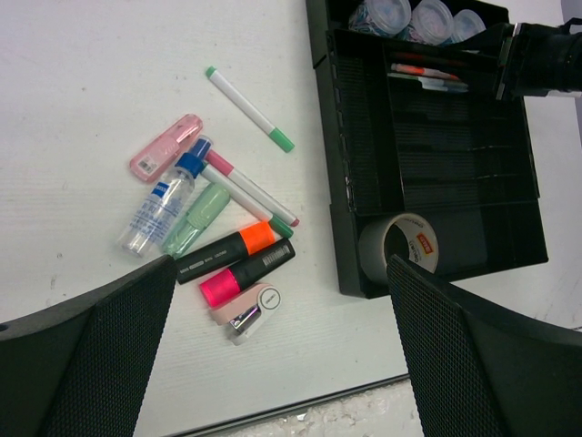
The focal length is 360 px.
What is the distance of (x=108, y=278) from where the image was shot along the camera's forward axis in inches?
12.47

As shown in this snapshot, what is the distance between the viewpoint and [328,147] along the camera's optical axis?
16.19 inches

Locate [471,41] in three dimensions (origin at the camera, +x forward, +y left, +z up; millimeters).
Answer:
(428, -213, 219)

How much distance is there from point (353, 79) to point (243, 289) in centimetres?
29.2

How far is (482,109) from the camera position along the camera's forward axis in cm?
53.0

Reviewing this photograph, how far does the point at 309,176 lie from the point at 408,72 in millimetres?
218

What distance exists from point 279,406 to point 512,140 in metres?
0.487

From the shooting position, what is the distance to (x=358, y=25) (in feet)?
1.442

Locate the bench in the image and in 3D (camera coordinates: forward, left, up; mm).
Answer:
(74, 72), at (322, 205, 137)

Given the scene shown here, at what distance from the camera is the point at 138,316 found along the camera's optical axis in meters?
0.116

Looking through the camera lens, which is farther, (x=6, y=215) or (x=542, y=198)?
(x=542, y=198)

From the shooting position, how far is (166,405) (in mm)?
325

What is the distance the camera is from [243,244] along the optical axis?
0.356 metres

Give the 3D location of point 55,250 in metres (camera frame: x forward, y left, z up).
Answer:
(0.302, 0.208, -0.025)

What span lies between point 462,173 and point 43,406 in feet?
1.760

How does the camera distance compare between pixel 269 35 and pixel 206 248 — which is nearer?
pixel 206 248

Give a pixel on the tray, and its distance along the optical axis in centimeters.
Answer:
(339, 209), 39.6 centimeters

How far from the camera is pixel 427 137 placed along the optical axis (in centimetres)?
49.0
